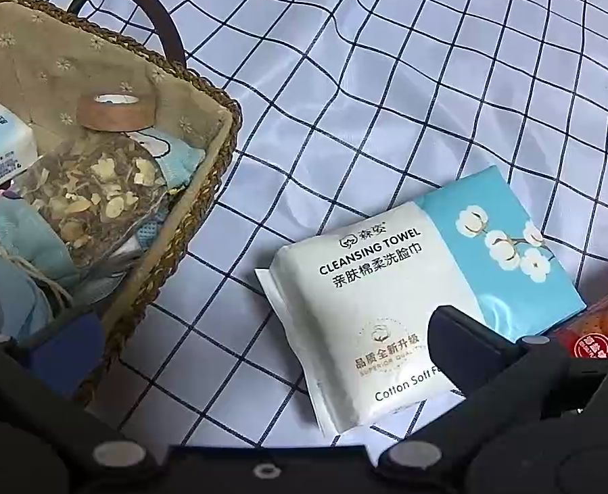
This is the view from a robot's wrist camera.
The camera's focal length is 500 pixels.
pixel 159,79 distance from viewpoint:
24.4 cm.
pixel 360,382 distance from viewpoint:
22.3 cm.
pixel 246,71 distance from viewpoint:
31.4 cm.
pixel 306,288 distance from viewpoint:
24.4 cm.
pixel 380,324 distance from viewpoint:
23.3 cm.
